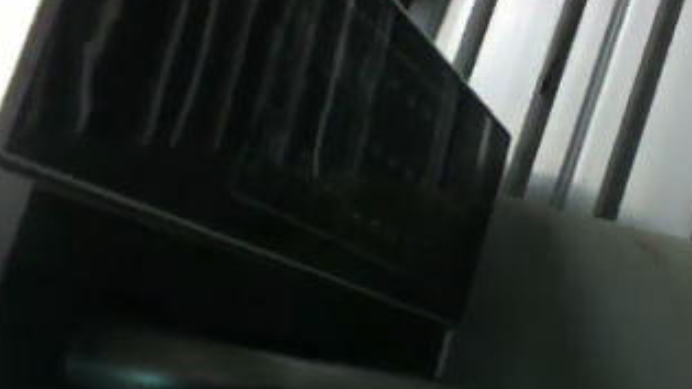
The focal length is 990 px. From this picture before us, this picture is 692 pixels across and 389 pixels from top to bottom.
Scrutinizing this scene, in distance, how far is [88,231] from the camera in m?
0.19

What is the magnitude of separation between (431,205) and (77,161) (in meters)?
0.17

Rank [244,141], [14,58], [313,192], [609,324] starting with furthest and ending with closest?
[609,324]
[313,192]
[244,141]
[14,58]

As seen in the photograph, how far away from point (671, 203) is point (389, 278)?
0.13m

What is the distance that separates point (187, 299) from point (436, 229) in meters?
0.14

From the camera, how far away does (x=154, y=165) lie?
0.20 m

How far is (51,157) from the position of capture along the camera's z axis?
174 millimetres

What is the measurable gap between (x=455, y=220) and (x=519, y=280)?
5.0 centimetres

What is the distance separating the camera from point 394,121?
29.4 cm

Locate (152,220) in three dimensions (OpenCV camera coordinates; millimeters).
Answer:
(-37, 5, 201)

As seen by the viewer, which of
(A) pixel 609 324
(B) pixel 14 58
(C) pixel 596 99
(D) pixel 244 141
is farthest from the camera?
(C) pixel 596 99

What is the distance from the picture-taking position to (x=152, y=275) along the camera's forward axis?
0.671 ft

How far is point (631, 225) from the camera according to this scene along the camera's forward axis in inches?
15.12

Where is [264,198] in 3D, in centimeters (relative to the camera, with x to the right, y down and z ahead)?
(-1.9, 0.1, 23.6)

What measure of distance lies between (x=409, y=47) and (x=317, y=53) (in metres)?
0.06

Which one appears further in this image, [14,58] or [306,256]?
[306,256]

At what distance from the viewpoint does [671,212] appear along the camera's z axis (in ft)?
1.24

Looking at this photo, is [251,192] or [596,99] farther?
[596,99]

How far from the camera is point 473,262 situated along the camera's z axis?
390mm

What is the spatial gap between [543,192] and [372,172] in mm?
138

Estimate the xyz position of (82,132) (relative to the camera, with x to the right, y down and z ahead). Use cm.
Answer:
(-4.5, -1.1, 17.9)

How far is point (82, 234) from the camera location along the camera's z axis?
0.18 meters

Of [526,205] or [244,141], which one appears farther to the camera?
[526,205]
